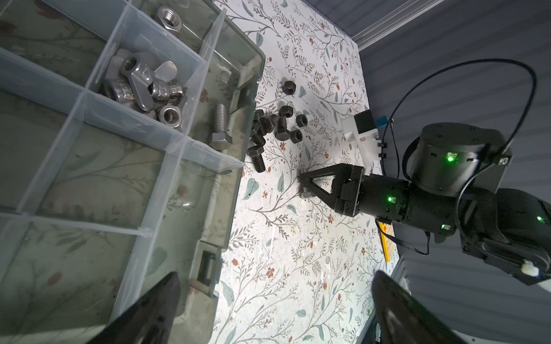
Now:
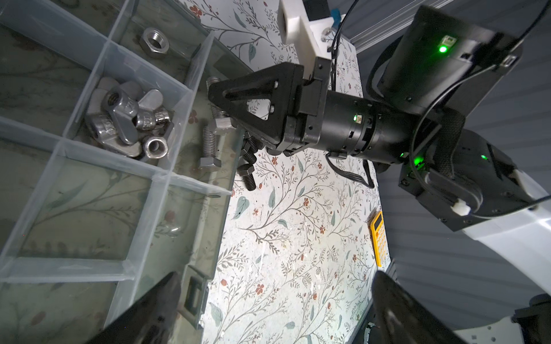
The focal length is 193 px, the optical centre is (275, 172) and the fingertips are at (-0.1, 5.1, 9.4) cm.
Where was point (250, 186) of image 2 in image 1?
[260, 167]
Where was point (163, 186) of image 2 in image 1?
[176, 158]
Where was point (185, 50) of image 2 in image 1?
[197, 32]
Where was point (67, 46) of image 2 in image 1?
[87, 15]
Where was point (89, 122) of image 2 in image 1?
[108, 86]
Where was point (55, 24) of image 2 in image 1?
out of view
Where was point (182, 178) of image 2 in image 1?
[198, 143]
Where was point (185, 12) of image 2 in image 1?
out of view
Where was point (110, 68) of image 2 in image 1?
[127, 38]
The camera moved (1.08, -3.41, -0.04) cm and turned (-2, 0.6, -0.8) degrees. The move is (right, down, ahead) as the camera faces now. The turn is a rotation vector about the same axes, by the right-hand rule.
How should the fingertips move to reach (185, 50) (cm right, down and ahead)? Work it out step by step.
Match in image 1: (197, 32)
Lens distortion: small
Corrected for the turn = (197, 32) rotated by (2, -0.6, 0.8) degrees = (195, 20)
Parallax in y = 20 - 50 = -30 px
Pixels from centre = 20 - 172 = -152 px
Depth = (focal length * move down - pixels from centre * move ahead) / parallax = (193 * (-3.41) - (-152) * (-0.04)) / (-30) = (-658.13 - 6.08) / (-30) = -664.21 / (-30) = 22.1 cm
Right of the camera ≈ -10.3 cm
Down from the camera ≈ -13.0 cm
Offset = (right, down, depth) - fingertips = (-10.3, -13.0, 22.1) - (-0.1, 5.1, 9.4) = (-10.2, -18.1, 12.7) cm
Is that point where the fingertips would close? no
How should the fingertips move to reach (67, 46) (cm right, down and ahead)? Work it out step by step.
Match in image 1: (87, 15)
Lens distortion: small
Corrected for the turn = (87, 15) rotated by (2, -0.6, 0.8) degrees = (80, -1)
Parallax in y = -1 - 46 = -47 px
Pixels from centre = -1 - 172 = -173 px
Depth = (focal length * move down - pixels from centre * move ahead) / parallax = (193 * (-3.41) - (-173) * (-0.04)) / (-47) = (-658.13 - 6.92) / (-47) = -665.05 / (-47) = 14.1 cm
Right of the camera ≈ -15.2 cm
Down from the camera ≈ -8.6 cm
Offset = (right, down, depth) - fingertips = (-15.2, -8.6, 14.1) - (-0.1, 5.1, 9.4) = (-15.1, -13.7, 4.7) cm
Is that point where the fingertips would close? no
